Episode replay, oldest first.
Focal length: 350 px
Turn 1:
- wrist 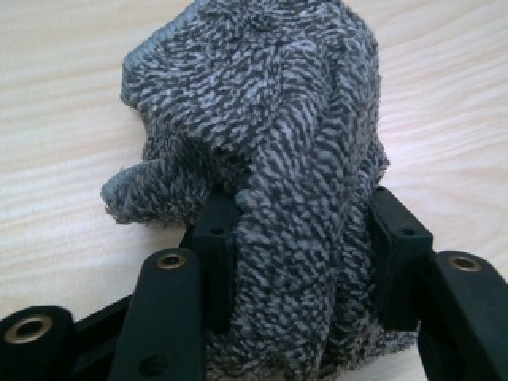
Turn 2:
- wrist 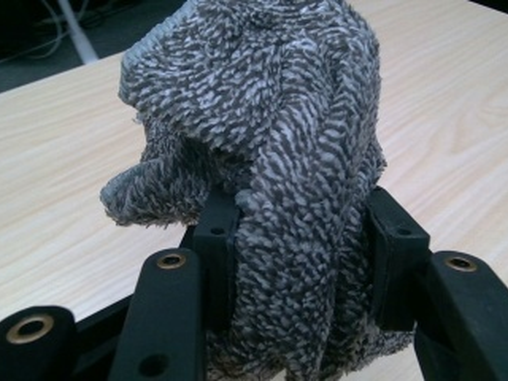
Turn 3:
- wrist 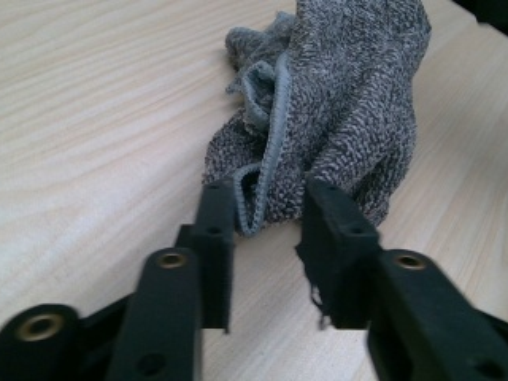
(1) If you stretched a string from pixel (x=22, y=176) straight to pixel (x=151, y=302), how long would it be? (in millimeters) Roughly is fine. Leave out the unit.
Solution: 128
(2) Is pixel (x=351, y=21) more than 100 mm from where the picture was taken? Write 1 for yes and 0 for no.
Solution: 1
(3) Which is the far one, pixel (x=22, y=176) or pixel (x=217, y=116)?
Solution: pixel (x=217, y=116)
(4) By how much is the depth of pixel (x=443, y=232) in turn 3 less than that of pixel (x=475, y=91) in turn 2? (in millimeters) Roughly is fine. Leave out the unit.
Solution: 140
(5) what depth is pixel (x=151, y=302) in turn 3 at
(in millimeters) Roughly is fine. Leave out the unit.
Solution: 58
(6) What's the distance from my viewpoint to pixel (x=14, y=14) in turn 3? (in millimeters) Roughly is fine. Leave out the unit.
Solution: 202
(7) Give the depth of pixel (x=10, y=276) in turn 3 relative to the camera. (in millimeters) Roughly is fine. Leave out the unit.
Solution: 127
